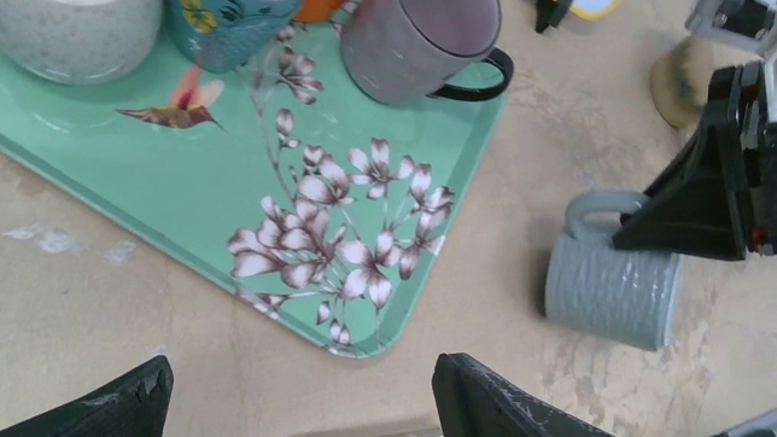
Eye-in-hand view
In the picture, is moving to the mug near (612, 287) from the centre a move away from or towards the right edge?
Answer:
towards
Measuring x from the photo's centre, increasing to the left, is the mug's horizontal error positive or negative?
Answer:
negative
